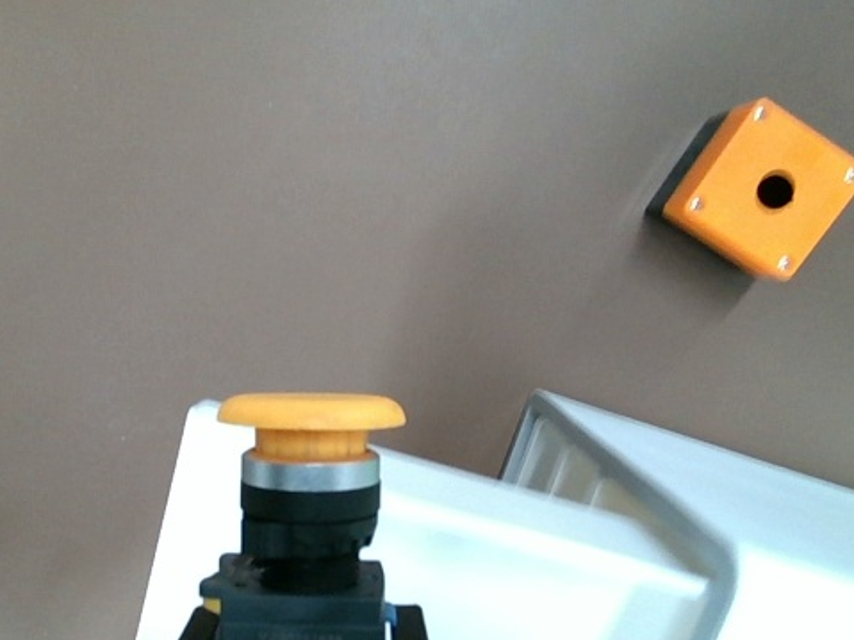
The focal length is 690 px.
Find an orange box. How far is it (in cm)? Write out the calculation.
Location: (758, 189)
Opposite edges: (692, 144), (824, 232)
Size in the image = sqrt((824 - 692)^2 + (232 - 144)^2) = 159 px
Actual size: about 9.8 cm
Distance from the camera = focal length * actual size / size in the image = 690 * 9.8 / 159 = 42.5 cm
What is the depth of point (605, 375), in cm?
48.1
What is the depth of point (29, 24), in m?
0.446
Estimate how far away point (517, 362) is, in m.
0.483
